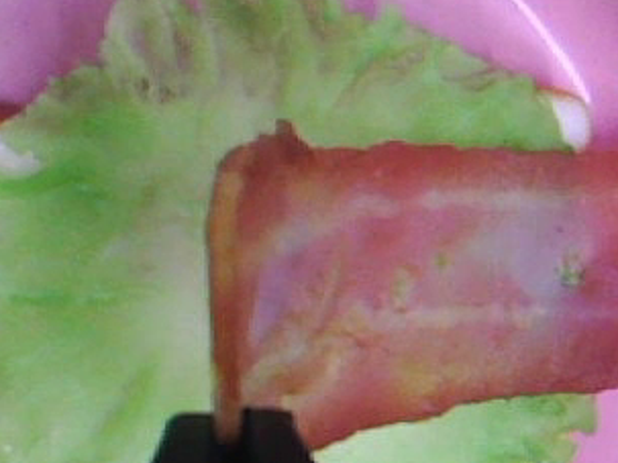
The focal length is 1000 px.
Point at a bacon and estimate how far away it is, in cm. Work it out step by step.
Position in the image: (396, 280)
Opposite edges: (449, 147), (455, 404)
Apparent size = √((455 − 449)² + (404 − 147)²) = 257 px
Physical size ≈ 4.4 cm
Distance from the camera = focal length × physical size / apparent size = 1000 × 4.4 / 257 = 17.1 cm
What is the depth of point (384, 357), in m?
0.163
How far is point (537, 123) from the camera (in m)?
0.184
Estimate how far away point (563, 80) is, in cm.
19.1
